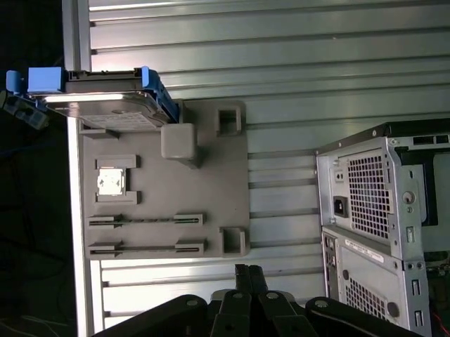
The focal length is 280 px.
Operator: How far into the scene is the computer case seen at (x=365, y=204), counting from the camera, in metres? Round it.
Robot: ~0.28 m.
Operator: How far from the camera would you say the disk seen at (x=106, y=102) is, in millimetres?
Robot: ~234 mm.
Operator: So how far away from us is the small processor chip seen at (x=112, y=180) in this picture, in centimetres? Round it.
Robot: ~36 cm.
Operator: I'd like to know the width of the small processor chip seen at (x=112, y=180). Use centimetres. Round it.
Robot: ~3 cm.
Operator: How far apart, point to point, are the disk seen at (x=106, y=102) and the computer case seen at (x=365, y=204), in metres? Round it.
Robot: ~0.26 m.
